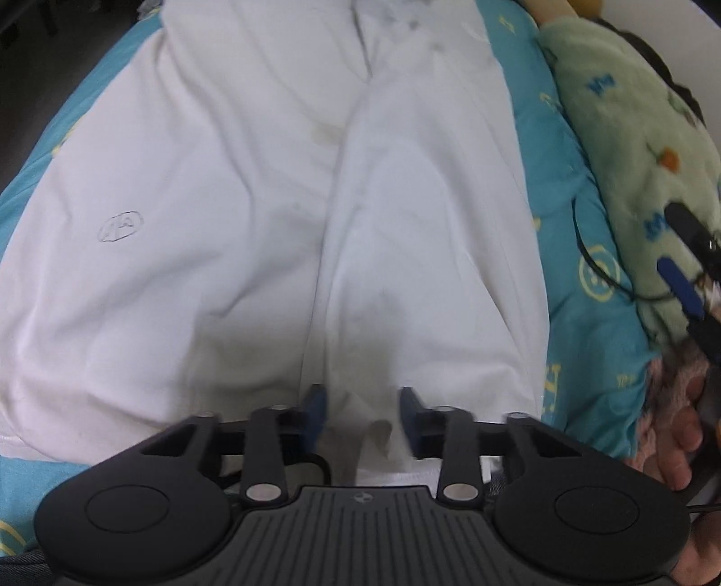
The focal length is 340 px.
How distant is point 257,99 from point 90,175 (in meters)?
0.122

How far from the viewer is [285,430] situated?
0.095m

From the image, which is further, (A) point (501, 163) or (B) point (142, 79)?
(A) point (501, 163)

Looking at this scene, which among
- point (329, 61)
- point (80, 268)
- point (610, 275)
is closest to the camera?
point (80, 268)

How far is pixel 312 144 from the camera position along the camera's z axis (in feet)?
0.630

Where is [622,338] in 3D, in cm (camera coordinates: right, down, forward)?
(34.0, 3.0, 34.8)

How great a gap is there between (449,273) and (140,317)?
6.73 inches

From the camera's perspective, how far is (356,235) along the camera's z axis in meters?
0.176

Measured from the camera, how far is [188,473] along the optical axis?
6.1cm

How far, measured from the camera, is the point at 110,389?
0.446 feet

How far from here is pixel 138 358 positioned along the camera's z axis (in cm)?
14.4

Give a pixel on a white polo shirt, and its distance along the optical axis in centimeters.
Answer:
(280,217), 17.9 centimeters

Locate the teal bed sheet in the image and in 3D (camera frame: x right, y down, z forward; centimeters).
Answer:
(581, 217), at (29.5, -13.4, 37.4)

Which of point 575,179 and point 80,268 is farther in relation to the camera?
point 575,179

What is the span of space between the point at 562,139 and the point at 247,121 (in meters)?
0.432

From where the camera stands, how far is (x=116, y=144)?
0.148m

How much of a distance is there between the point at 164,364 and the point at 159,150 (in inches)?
5.01

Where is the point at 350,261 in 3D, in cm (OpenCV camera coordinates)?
(-0.7, -2.8, 17.3)

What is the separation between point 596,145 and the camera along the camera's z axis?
0.363m
